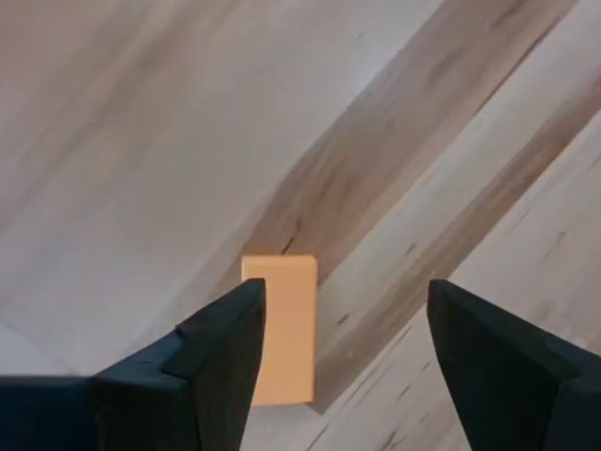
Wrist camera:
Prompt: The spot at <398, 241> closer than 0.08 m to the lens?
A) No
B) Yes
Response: A

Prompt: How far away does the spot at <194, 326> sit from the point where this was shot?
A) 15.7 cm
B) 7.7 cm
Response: B

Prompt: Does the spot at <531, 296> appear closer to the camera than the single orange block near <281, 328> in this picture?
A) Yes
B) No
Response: B

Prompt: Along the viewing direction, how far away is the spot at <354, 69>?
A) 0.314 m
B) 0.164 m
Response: B

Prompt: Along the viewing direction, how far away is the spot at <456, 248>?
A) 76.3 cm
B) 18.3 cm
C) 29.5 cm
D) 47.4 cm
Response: B

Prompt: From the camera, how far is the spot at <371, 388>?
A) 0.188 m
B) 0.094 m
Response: A

